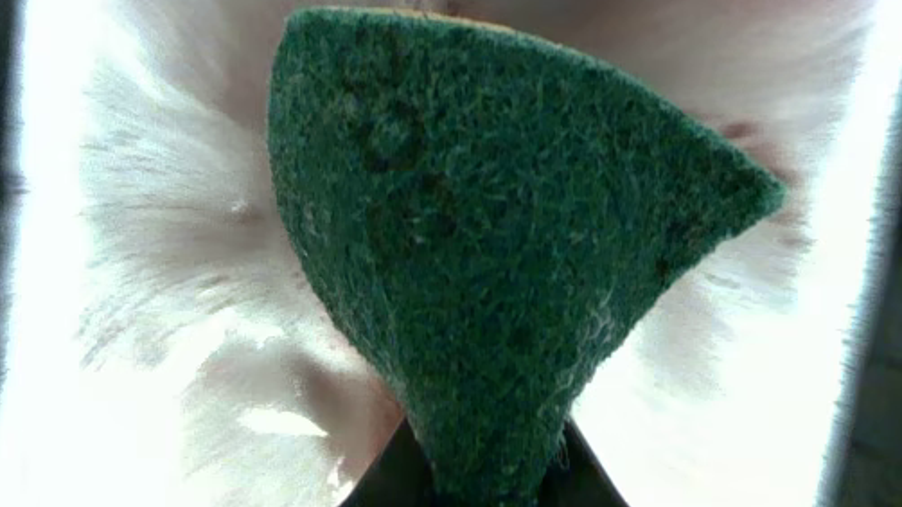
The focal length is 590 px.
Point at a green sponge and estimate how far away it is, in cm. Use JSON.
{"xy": [500, 225], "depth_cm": 6.7}
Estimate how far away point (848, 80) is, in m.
0.125
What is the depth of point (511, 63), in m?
0.068
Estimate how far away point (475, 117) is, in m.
0.067
